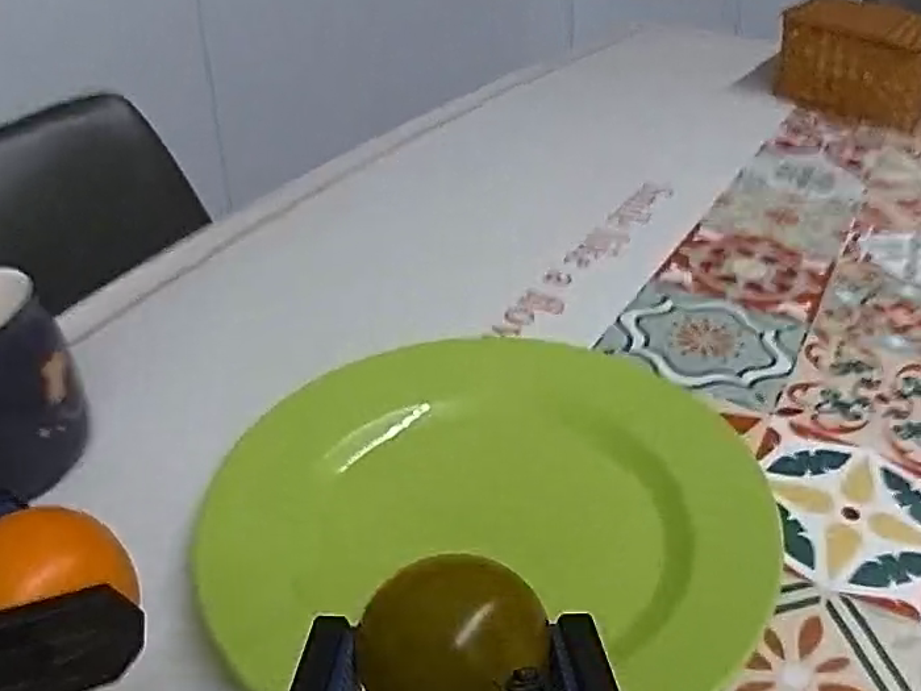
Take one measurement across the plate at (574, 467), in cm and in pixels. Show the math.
True span ~ 22.2 cm
Edges: (200, 512), (778, 530)
Apparent span = sqrt((778 - 200)**2 + (530 - 512)**2) = 578 px
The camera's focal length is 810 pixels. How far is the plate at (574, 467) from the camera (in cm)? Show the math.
Depth = focal length * true span / apparent span = 810 * 22.2 / 578 = 31.1 cm
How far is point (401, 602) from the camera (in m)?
0.12
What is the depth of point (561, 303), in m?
0.45
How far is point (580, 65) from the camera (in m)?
0.87
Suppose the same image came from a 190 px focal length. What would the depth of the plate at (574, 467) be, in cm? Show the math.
Depth = focal length * true span / apparent span = 190 * 22.2 / 578 = 7.3 cm
